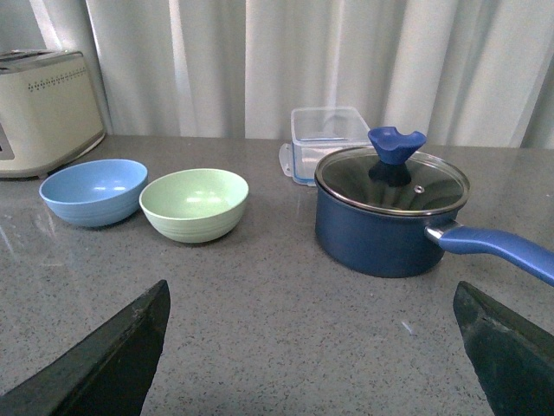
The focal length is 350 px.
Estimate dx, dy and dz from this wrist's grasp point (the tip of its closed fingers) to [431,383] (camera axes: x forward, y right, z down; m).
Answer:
(0.176, 0.117, 0.116)

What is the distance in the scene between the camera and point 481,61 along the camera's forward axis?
66.7 centimetres

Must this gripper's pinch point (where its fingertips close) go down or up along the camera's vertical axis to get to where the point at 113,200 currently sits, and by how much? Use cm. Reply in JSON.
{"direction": "up", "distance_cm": 3.7}

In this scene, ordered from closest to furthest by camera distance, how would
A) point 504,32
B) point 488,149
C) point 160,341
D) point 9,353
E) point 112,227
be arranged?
1. point 160,341
2. point 9,353
3. point 112,227
4. point 504,32
5. point 488,149

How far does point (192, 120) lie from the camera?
2.517 feet

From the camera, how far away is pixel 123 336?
0.074 metres

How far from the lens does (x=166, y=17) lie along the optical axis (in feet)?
2.190

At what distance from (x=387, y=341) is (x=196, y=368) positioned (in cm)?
17.0

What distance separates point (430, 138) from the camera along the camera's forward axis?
2.486ft

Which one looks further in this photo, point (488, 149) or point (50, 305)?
point (488, 149)

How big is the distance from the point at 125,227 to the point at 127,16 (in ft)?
1.515

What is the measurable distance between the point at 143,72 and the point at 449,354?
29.38 inches

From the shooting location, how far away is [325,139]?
74.2cm

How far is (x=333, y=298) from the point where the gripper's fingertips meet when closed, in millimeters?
269

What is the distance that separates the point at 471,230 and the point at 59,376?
0.337m

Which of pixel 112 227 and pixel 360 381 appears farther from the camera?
pixel 112 227

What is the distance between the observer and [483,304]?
0.089 meters

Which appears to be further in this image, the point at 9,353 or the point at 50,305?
the point at 50,305

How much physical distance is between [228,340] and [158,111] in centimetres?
62.5

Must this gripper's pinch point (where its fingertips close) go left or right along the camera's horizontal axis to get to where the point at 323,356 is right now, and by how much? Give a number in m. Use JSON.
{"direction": "right", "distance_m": 0.032}

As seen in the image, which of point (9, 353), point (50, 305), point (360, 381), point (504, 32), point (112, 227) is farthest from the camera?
point (504, 32)

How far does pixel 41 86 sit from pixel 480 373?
704 mm

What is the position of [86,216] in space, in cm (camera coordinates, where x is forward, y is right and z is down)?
(42.7, -23.9, 0.5)

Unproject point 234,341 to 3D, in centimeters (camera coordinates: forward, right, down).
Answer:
(31.1, -3.9, 11.7)

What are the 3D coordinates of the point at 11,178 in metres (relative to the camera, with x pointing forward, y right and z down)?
(0.595, -0.464, -0.060)

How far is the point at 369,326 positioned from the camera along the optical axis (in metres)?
0.325

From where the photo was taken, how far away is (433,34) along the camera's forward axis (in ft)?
2.061
